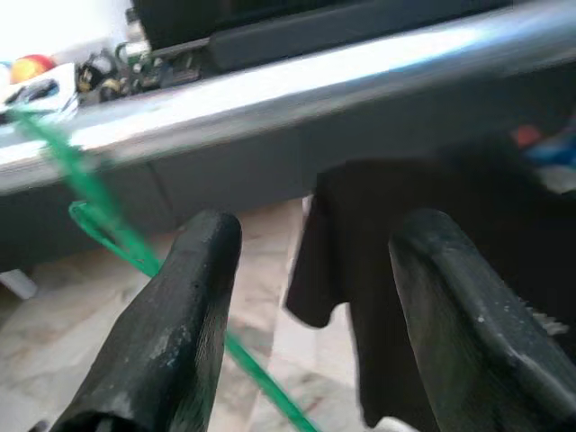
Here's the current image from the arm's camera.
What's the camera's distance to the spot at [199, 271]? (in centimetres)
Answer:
about 6.9 centimetres
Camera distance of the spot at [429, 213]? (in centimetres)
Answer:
about 9.1 centimetres
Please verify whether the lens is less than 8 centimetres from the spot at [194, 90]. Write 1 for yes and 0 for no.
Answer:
0
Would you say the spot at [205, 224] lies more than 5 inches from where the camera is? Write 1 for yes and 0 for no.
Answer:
0
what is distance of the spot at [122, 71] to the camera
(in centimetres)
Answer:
about 100.8 centimetres
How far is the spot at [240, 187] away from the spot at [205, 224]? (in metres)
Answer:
about 0.850 metres
